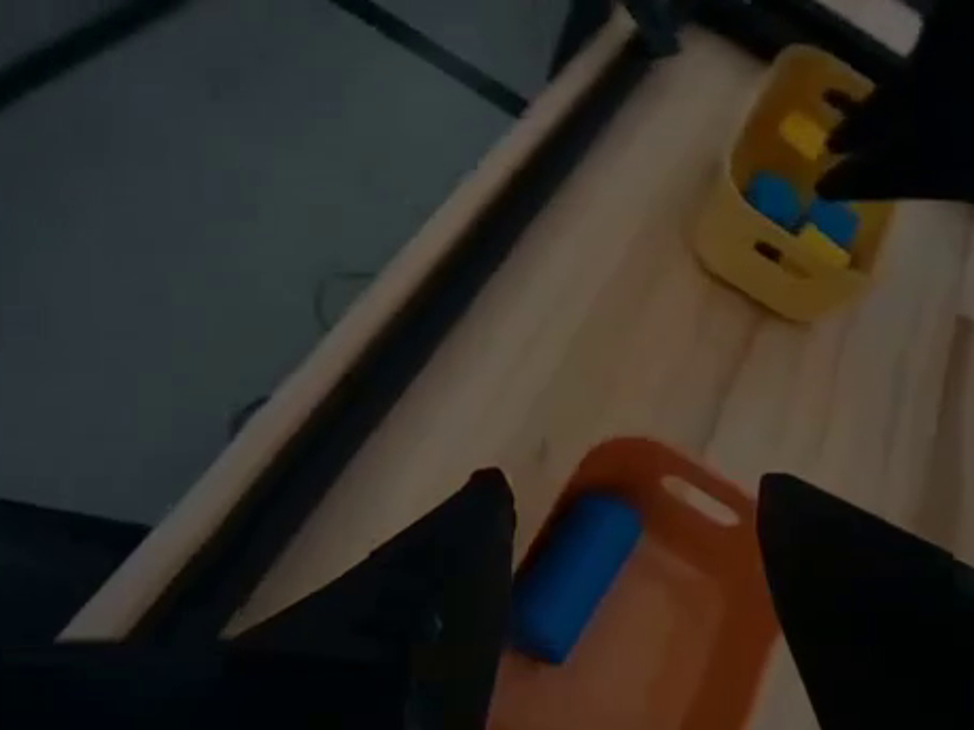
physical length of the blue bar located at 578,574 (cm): 6.7
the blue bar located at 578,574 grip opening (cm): 3.2
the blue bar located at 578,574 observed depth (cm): 25.3
